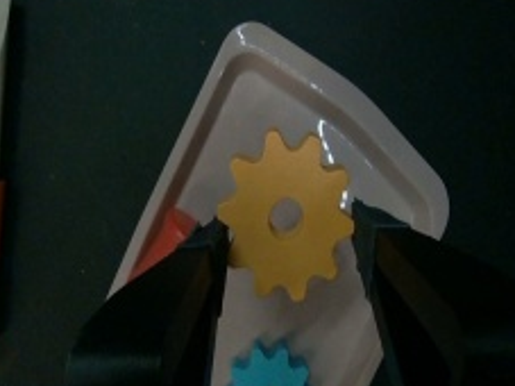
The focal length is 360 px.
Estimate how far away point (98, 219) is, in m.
0.204
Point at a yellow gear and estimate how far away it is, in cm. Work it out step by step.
Pixel: (286, 257)
Edge pixels: (224, 203), (353, 227)
Size in pixels = sqrt((353 - 224)^2 + (227 - 203)^2) = 131 px
True size ≈ 4.8 cm
Depth = focal length * true size / size in pixels = 360 * 4.8 / 131 = 13.2 cm
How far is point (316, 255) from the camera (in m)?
0.133
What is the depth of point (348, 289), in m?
0.205
